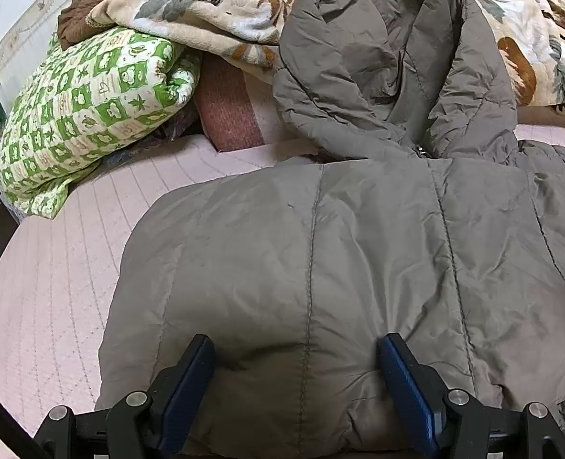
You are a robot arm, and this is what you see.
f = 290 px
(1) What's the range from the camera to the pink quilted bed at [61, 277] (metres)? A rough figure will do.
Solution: 0.29 m
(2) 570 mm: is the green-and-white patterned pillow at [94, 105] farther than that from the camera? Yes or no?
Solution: no
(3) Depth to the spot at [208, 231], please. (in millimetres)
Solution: 167 mm
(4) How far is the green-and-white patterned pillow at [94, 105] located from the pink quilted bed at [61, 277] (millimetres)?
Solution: 231 mm
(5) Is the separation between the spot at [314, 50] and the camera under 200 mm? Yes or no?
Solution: no
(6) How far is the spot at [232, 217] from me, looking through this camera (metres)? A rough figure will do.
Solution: 0.17 m
